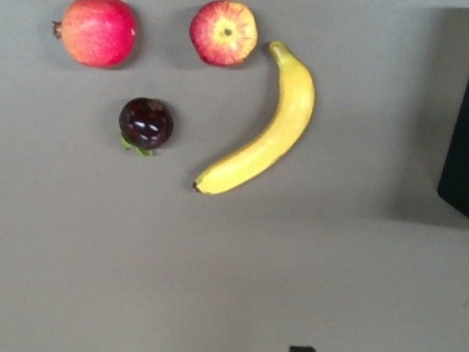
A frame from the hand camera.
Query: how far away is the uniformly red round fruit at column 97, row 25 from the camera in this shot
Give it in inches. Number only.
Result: 20.2
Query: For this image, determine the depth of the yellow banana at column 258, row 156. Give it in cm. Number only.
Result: 57.1
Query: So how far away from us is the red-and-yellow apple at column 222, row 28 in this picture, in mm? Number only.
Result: 515
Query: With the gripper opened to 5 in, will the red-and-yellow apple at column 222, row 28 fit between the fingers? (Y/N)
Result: Y
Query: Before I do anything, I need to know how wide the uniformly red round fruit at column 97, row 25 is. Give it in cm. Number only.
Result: 7.6
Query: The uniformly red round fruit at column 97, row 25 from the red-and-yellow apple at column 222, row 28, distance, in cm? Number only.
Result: 12.7
